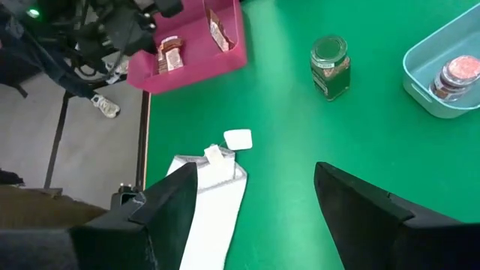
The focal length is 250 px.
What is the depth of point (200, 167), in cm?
42.8
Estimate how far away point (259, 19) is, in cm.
51.7
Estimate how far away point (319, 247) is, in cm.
34.2
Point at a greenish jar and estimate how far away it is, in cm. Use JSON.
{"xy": [331, 67], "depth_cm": 31.6}
